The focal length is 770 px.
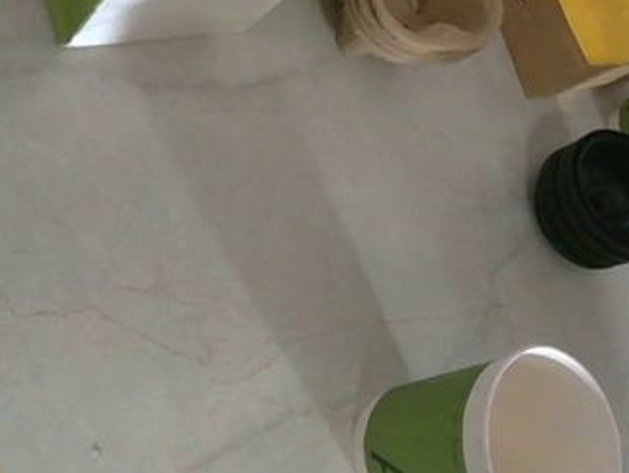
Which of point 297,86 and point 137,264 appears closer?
point 137,264

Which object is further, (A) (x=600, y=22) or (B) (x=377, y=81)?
(A) (x=600, y=22)

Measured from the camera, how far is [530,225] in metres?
0.534

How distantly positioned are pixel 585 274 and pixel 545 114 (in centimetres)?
12.2

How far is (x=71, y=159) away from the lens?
362 mm

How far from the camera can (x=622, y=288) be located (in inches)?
22.64

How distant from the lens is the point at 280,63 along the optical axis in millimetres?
443

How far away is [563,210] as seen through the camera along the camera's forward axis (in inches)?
19.87

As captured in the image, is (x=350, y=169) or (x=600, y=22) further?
(x=600, y=22)

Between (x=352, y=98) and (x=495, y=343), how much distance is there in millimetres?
177

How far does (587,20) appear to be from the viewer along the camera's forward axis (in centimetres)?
56.8

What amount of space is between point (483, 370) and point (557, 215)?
0.641ft

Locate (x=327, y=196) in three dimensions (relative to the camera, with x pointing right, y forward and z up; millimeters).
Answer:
(8, 441, 24)

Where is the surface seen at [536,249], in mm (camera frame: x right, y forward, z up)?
(153, 531, -8)

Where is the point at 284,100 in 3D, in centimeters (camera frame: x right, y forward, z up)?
(-1.7, 43.8, 7.9)

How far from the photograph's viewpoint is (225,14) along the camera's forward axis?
395mm

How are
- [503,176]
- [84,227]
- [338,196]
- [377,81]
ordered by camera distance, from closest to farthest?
[84,227]
[338,196]
[377,81]
[503,176]

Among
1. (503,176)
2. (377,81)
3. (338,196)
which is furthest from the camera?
(503,176)

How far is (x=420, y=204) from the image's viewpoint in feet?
1.576

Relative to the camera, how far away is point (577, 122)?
0.593 metres

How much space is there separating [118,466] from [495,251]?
10.88 inches

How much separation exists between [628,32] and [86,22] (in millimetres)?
439

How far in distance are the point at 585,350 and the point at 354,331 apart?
19.6cm
